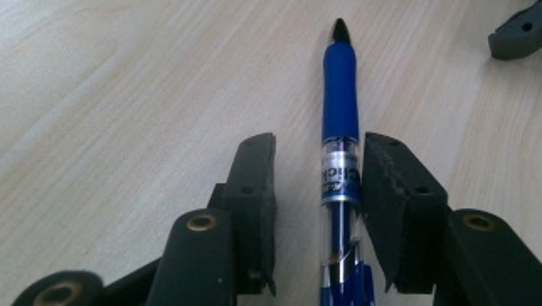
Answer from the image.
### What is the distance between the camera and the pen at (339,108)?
about 100 millimetres

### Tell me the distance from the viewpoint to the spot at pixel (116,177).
about 112 millimetres

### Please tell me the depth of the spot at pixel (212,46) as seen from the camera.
about 137 millimetres

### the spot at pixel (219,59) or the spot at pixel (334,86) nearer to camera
the spot at pixel (334,86)

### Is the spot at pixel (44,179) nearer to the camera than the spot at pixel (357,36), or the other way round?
the spot at pixel (44,179)

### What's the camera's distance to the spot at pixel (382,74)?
about 138 millimetres

